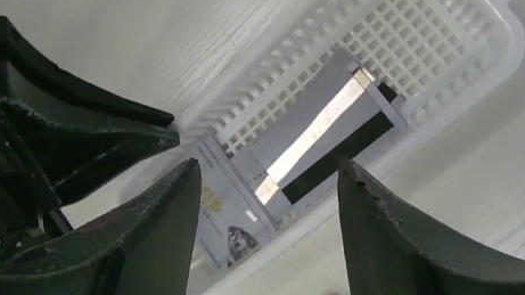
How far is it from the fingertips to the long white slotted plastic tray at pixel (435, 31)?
About 0.169 meters.
